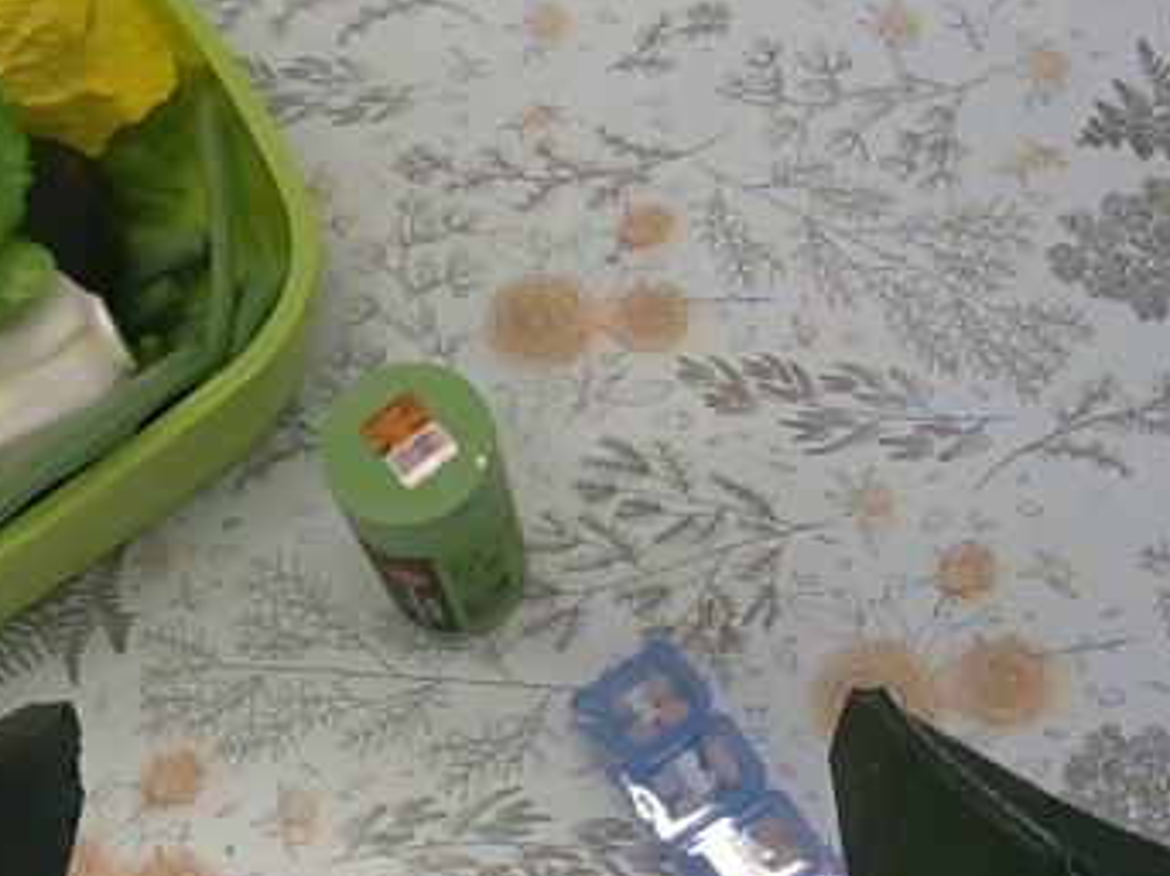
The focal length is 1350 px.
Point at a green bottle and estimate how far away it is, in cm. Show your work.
Position in the image: (412, 460)
Edges: (350, 520), (506, 482)
Size in pixels = sqrt((506 - 350)^2 + (520 - 482)^2) = 161 px
True size: about 4.4 cm
Depth = focal length * true size / size in pixels = 1350 * 4.4 / 161 = 36.9 cm
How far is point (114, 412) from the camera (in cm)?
39.4
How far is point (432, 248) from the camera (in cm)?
51.3
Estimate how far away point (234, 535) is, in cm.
48.1
